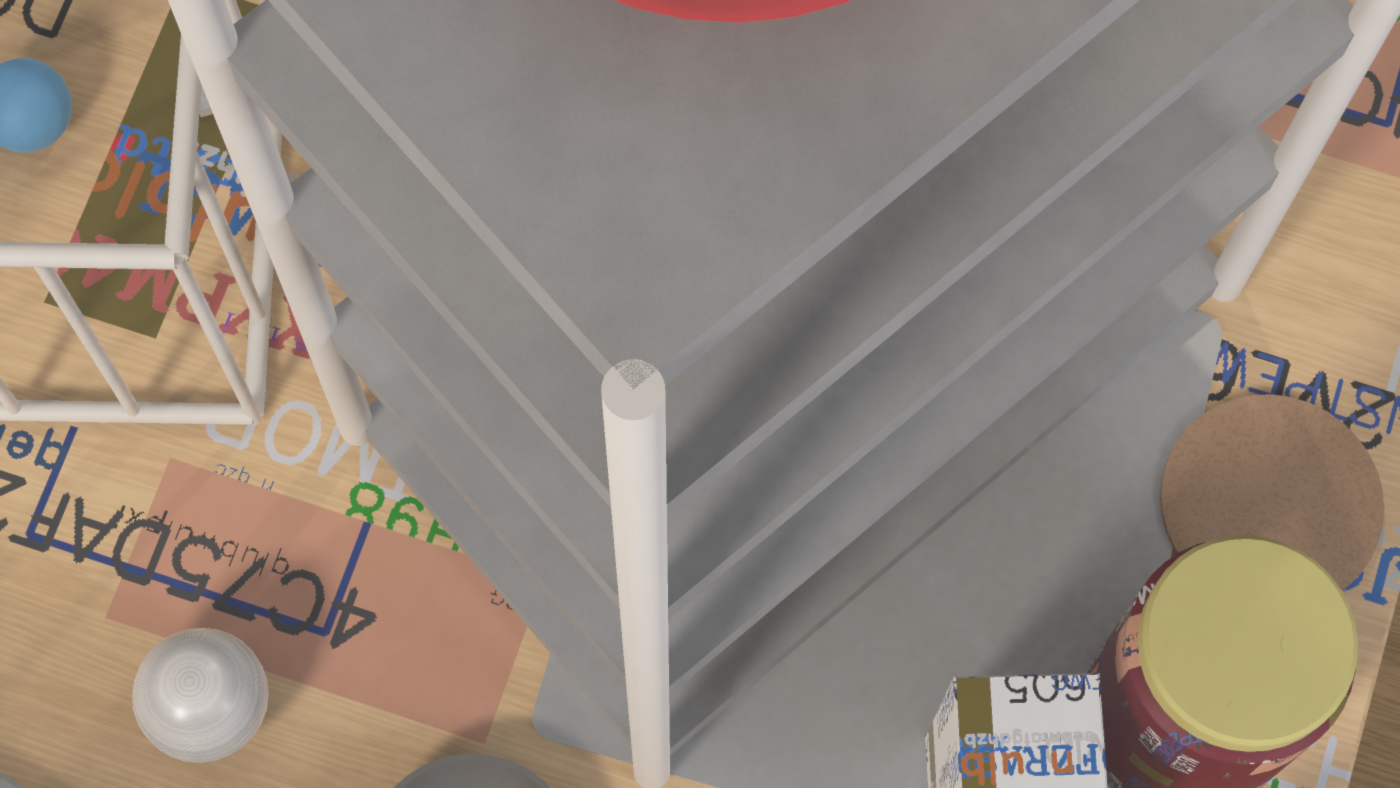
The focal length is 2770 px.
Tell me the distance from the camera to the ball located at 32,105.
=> 124.2 cm.
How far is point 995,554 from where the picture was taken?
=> 122.2 cm.
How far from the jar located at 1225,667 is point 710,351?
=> 32.5 cm.
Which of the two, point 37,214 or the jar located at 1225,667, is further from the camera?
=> Point 37,214.
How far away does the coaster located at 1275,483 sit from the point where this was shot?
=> 122.9 cm.
